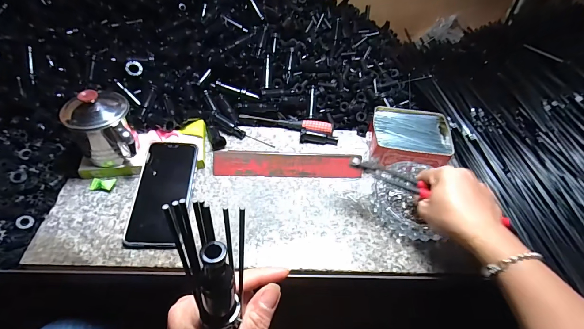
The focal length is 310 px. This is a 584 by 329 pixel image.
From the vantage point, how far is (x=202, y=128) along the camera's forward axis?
0.53 meters

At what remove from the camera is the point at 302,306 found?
0.84 metres

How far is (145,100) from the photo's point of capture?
0.51 metres

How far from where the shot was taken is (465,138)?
502mm

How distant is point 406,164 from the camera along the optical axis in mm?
487

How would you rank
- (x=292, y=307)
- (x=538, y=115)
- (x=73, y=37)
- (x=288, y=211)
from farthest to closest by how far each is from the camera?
(x=292, y=307)
(x=73, y=37)
(x=538, y=115)
(x=288, y=211)

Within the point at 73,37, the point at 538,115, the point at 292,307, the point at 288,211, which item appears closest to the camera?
the point at 288,211

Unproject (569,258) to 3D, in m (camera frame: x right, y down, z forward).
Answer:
(0.350, 0.118, 0.391)

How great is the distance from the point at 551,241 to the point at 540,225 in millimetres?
24

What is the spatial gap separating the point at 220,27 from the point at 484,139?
0.49 m

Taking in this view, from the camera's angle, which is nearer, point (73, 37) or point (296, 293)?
point (73, 37)

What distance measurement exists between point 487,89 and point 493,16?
14.19 inches

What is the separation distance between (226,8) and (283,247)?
1.550 feet

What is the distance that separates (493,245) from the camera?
0.30 metres

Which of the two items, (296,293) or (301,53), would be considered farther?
(296,293)

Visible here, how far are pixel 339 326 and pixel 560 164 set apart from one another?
0.63 metres

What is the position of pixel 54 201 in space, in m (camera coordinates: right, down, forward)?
(-0.338, 0.053, 0.442)

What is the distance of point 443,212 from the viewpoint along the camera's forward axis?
0.34 m

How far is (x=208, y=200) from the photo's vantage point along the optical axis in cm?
45.3

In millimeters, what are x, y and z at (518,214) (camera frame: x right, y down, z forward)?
(318, 70, 436)

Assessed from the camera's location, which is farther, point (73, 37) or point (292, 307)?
point (292, 307)

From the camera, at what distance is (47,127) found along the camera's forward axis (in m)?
0.49

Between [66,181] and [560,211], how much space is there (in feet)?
2.33
